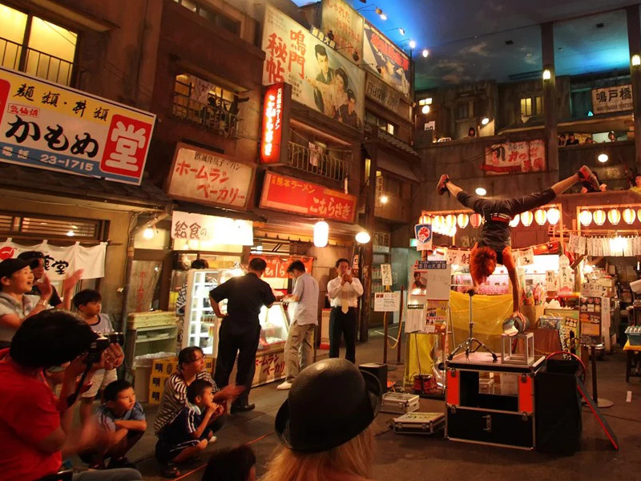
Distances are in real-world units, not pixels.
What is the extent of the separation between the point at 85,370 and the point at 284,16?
12685 millimetres

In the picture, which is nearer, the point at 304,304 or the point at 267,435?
the point at 267,435

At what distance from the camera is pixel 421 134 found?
2245 centimetres

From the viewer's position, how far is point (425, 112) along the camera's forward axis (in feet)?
86.7

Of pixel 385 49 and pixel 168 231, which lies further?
pixel 385 49

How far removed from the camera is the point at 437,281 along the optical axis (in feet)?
28.7

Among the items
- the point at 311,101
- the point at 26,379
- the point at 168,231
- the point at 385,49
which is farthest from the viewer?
the point at 385,49

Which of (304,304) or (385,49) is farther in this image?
(385,49)

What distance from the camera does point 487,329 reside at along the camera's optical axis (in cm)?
951

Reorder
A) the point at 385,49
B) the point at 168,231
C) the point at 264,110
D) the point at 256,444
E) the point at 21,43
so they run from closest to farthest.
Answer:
the point at 256,444
the point at 21,43
the point at 168,231
the point at 264,110
the point at 385,49

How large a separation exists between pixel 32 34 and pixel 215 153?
3915 mm

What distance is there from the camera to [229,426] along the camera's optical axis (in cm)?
632

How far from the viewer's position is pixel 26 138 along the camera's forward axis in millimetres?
6746

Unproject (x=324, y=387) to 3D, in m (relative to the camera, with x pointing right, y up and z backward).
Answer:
(0.02, -0.57, -1.65)

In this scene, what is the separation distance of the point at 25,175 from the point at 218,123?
5.19 metres

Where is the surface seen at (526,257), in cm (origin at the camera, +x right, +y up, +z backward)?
(635, -53, -1323)

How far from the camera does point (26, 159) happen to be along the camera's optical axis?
22.2 ft

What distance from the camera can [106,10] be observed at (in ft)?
27.7

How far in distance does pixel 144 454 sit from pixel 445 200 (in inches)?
733

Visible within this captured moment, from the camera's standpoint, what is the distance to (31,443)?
2.24m

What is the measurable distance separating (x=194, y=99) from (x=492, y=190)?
15176 millimetres

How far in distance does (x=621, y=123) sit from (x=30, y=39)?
86.1 ft

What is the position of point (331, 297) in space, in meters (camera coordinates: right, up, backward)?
(0.24, -1.25, -9.41)
